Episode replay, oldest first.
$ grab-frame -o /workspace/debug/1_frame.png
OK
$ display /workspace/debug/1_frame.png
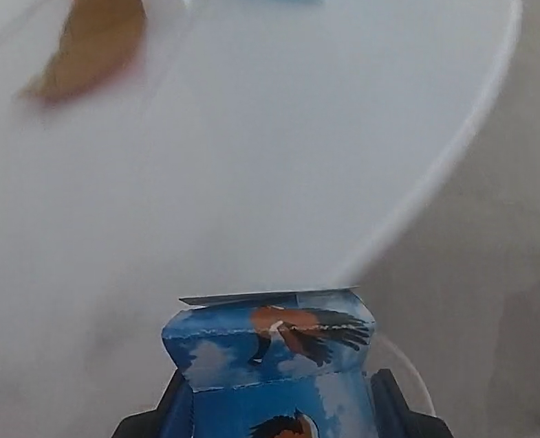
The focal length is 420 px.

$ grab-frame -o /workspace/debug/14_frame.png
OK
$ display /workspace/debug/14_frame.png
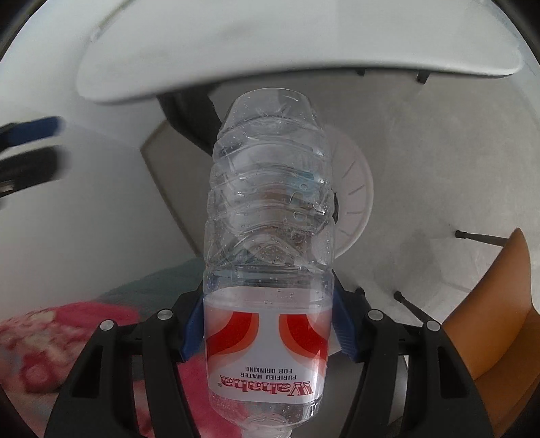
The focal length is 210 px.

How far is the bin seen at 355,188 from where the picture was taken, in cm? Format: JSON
{"answer_cm": 35.4}
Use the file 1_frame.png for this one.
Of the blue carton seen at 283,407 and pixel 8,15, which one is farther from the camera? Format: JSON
{"answer": "pixel 8,15"}
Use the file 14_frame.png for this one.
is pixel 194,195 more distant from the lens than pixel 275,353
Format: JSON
{"answer": true}
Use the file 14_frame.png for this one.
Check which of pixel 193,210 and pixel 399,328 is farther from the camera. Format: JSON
{"answer": "pixel 193,210"}
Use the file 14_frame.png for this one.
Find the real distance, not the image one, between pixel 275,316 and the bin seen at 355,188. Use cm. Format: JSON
{"answer_cm": 33.1}
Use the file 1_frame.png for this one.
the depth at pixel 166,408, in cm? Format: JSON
{"answer_cm": 8.9}
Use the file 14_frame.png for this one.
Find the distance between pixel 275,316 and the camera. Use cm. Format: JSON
{"answer_cm": 7.6}
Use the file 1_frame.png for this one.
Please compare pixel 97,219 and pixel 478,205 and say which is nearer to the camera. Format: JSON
{"answer": "pixel 97,219"}
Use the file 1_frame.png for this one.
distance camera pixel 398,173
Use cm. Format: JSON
{"answer_cm": 21.4}
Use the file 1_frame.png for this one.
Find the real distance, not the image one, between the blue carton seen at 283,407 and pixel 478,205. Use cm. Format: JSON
{"answer_cm": 100.8}
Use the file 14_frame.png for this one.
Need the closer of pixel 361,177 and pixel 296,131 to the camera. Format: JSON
{"answer": "pixel 296,131"}
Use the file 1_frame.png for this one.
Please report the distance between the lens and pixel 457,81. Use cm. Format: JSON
{"answer_cm": 23.3}
